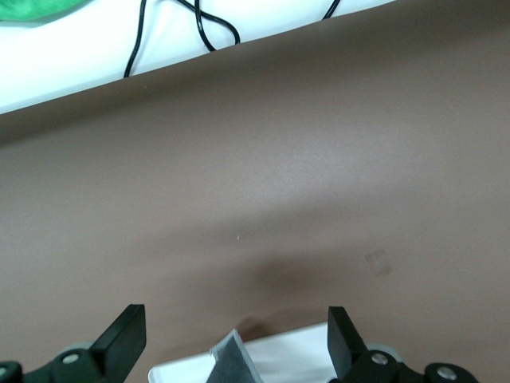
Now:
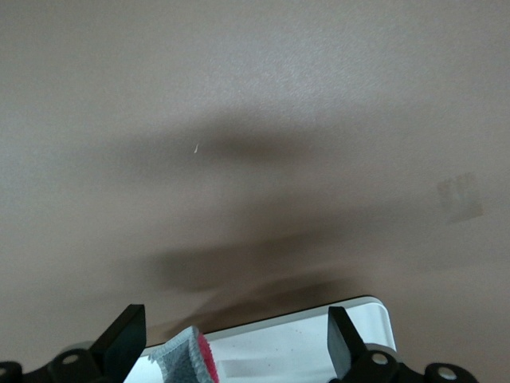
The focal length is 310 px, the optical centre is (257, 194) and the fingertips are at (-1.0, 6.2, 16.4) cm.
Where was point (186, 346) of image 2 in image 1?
[231, 342]
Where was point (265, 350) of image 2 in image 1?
[275, 356]
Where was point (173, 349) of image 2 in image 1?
[222, 346]
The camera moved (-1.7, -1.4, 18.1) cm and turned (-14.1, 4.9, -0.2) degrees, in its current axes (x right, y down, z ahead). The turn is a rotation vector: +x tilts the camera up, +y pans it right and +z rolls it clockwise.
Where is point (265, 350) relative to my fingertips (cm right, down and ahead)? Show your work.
Same point in image 1: (275, 356)
Lens distortion: small
With the camera's turn undone = (275, 356) rotated by (14.1, -4.9, 0.2) degrees = (248, 268)
Shift in y = 268 - 350 = -82 px
Pixels from centre = 268 - 194 = 74 px
Depth = (focal length * move down - pixels from centre * move ahead) / shift = (310 * (-1.4) - 74 * 18.1) / (-82) = (-434 - 1339.4) / (-82) = -1773.4 / (-82) = 21.6 cm
Right of the camera = (x - centre x) * depth / focal length = (265 - 257) * 21.6 / 310 = 0.6 cm
Down from the camera = (y - centre y) * depth / focal length = (350 - 194) * 21.6 / 310 = 10.9 cm
Offset = (right, down, depth) - fingertips = (0.6, 10.9, 21.6) - (-1.0, 6.2, 16.4) = (1.6, 4.7, 5.2) cm
Is that point where the fingertips would close? no
